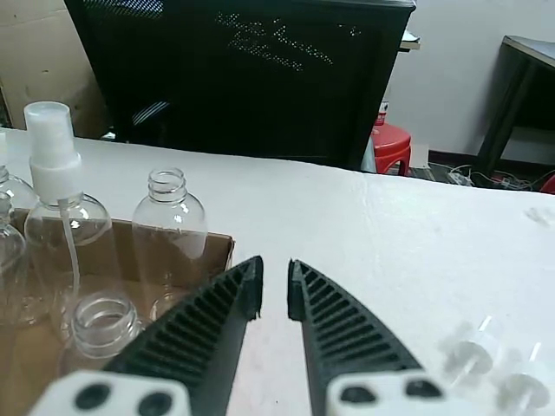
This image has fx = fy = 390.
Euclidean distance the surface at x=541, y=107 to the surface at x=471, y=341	226 cm.
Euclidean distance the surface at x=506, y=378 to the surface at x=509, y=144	232 cm.
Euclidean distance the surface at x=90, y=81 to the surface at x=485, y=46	191 cm.
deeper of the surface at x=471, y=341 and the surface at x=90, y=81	The surface at x=90, y=81.
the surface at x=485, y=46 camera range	203 cm.
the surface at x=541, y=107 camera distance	209 cm.
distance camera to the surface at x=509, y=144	225 cm.
